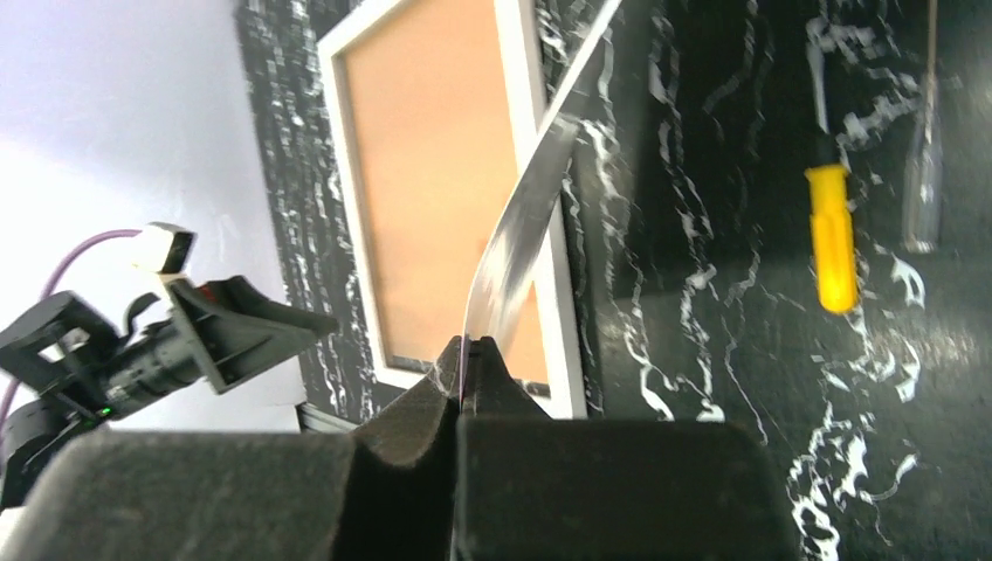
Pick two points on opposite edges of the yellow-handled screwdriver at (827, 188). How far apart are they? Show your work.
Physical span ~ 15.8 cm
Opposite edges: (812, 34), (840, 313)
Span in pixels = sqrt((840 - 812)**2 + (313 - 34)**2) = 280 px
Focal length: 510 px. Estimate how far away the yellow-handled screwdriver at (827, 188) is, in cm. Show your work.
Depth = focal length * physical span / span in pixels = 510 * 15.8 / 280 = 28.8 cm
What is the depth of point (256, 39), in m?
0.820
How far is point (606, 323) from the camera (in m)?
0.417
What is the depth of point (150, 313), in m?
0.441
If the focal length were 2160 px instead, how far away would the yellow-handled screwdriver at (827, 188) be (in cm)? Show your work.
Depth = focal length * physical span / span in pixels = 2160 * 15.8 / 280 = 121.9 cm
